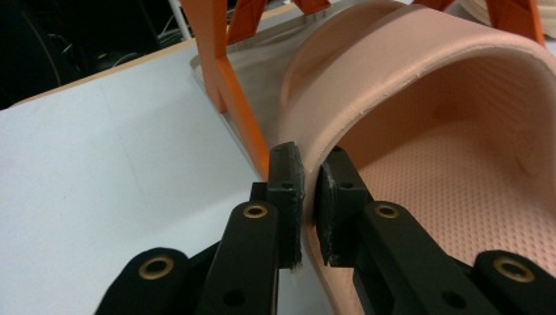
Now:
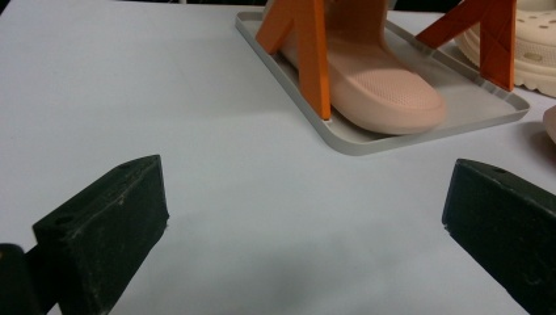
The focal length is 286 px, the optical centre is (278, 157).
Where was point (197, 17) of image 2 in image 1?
[152, 77]
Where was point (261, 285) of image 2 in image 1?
out of view
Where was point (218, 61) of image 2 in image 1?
[172, 135]
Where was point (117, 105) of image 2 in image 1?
[68, 241]
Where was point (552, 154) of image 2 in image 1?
out of view
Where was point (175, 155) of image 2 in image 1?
hidden
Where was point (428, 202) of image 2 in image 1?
hidden
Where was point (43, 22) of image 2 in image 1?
[5, 146]
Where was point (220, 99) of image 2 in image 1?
[174, 194]
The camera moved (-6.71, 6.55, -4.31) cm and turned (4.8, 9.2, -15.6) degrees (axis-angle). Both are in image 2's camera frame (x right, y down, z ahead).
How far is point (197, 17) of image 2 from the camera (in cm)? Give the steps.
In image 1: (152, 77)
Lens distortion: small
With the camera's turn undone = (152, 77) rotated by (-4.8, -9.2, 15.6) degrees = (123, 58)
Shift in x = 123 - 197 = -74 px
Pixels from centre = 123 - 278 = -155 px
Depth = (focal length * move right - pixels from centre * move ahead) / shift = (286 * (-6.71) - (-155) * (-4.31)) / (-74) = (-1919.06 - 668.05) / (-74) = -2587.11 / (-74) = 35.0 cm
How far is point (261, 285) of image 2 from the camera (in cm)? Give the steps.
In image 1: out of view, so can't triangulate
Estimated depth ≈ 13.1 cm
